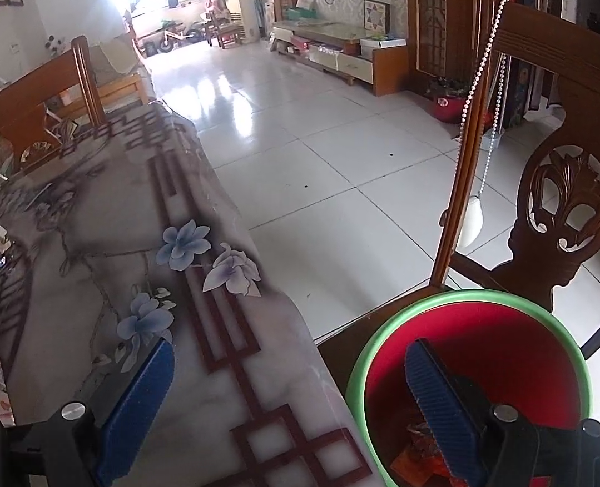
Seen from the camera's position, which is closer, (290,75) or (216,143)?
(216,143)

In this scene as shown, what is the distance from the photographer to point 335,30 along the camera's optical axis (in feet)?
8.667

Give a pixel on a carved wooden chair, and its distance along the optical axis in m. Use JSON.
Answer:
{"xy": [568, 191], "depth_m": 0.373}

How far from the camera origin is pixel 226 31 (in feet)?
13.662

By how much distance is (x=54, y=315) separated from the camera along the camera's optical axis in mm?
272

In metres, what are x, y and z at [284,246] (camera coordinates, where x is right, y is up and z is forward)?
(-0.063, -0.013, 1.377)

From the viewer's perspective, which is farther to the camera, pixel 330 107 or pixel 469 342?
pixel 330 107

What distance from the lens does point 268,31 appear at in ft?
13.291

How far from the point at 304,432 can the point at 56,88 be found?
0.804 metres

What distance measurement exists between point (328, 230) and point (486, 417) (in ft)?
4.449

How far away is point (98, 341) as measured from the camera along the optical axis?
0.812ft

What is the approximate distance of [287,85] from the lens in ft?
8.881

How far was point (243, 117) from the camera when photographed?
232.5 cm

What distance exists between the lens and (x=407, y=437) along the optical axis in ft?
1.347

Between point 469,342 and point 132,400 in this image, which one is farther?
point 469,342

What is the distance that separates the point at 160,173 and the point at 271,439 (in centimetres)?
36.2

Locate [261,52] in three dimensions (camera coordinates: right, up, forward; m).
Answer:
(-0.463, 2.360, 3.725)

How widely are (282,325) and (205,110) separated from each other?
2675 millimetres
